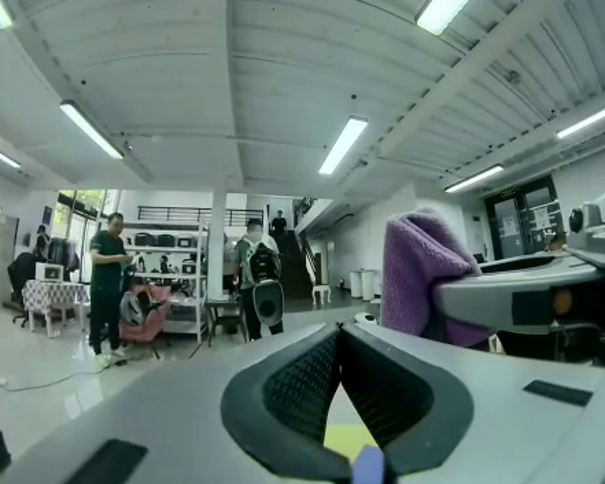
- Report the depth value at the spot at <377, 140>.
- 2.9 m.
- Range to the spot at <419, 167>?
- 3.6 m.
- What's the camera's distance to the spot at <463, 209>?
- 4.3 m.
- Verify: the cloth seen at <419, 273> has smaller depth from the camera than the spot at <364, 353>. Write 1 for yes and 0 for no.
- 0
- Is the spot at <484, 313> nearer than 0.2 m to the camera or not? Write 1 for yes and 0 for no.
- 1
- The spot at <177, 351> and the spot at <196, 266>: which of them is farther from the lens?
- The spot at <196, 266>.
